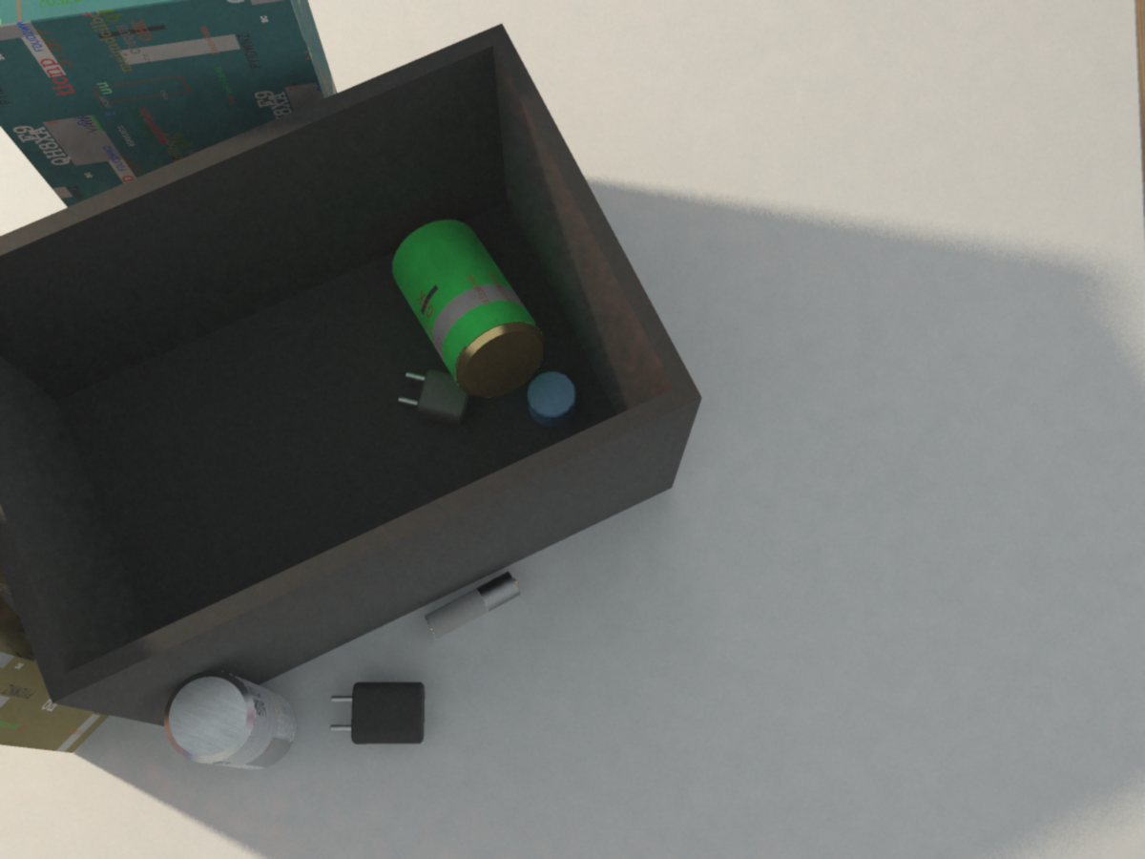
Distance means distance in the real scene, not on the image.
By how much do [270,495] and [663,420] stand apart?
334 millimetres

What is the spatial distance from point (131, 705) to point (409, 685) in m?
0.185

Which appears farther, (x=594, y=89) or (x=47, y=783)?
(x=594, y=89)

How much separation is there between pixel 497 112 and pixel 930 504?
405 mm

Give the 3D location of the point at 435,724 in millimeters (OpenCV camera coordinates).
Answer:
(-92, 199, 923)

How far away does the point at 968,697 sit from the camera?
930 mm

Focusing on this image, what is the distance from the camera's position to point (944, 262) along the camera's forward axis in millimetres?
1015

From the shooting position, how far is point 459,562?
0.863 meters

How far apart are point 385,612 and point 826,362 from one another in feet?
1.194

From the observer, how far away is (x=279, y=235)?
0.906 m

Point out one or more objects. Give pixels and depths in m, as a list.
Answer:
- charger [385, 713]: 0.902 m
- cylinder [551, 398]: 0.954 m

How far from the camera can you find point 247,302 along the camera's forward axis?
97.5 cm

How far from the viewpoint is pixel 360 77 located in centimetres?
105.3

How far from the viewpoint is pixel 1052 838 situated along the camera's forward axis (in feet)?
2.970

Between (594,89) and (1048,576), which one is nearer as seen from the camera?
(1048,576)

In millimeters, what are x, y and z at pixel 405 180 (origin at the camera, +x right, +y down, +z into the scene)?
(-112, -167, 918)

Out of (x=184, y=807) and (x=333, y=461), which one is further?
(x=333, y=461)

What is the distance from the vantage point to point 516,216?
1012 millimetres
